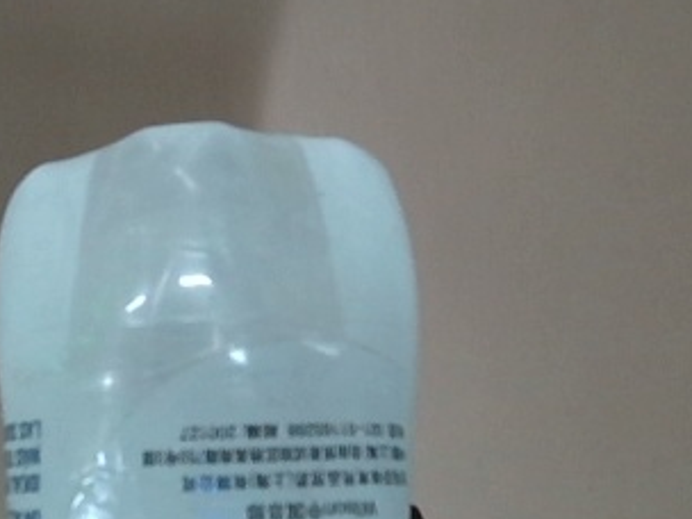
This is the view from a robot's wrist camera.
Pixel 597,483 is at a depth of 33.3 centimeters.
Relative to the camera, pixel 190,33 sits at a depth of 22.8 centimeters.
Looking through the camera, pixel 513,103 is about 25.6 centimeters away.
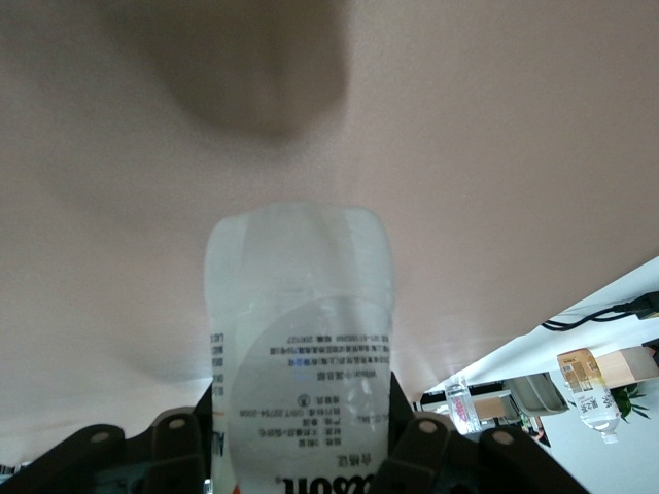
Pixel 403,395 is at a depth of 13.6 centimeters.
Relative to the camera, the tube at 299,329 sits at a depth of 11.0 centimeters.
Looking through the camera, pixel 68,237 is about 22.0 centimeters away.
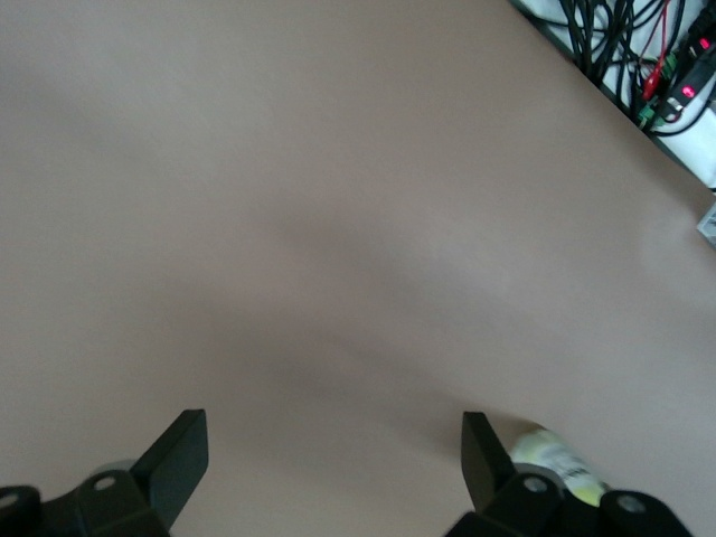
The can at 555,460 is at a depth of 52.0 centimeters.
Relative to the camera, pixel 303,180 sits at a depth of 42.8 centimeters.
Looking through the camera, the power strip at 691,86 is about 45.4 centimeters away.
